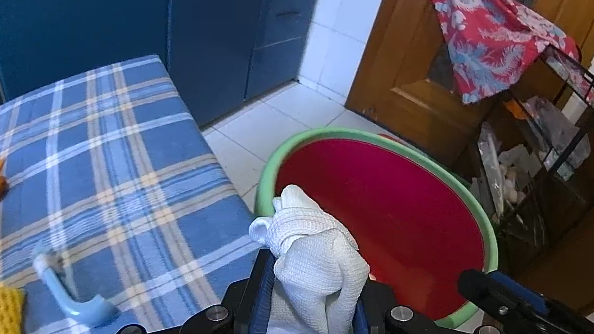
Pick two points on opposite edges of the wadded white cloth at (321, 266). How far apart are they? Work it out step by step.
Actual size ≈ 2.9 cm
Edges: (275, 275), (363, 259)
Size in the image = √((363 - 275)² + (275 - 259)²) = 89 px
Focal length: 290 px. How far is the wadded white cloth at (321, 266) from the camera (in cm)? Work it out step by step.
Distance from the camera = focal length · actual size / size in the image = 290 · 2.9 / 89 = 9.4 cm
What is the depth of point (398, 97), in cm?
121.7
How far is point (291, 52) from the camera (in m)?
1.253
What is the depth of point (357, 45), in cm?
120.1
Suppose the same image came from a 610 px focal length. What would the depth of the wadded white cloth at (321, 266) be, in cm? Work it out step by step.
Distance from the camera = focal length · actual size / size in the image = 610 · 2.9 / 89 = 19.9 cm
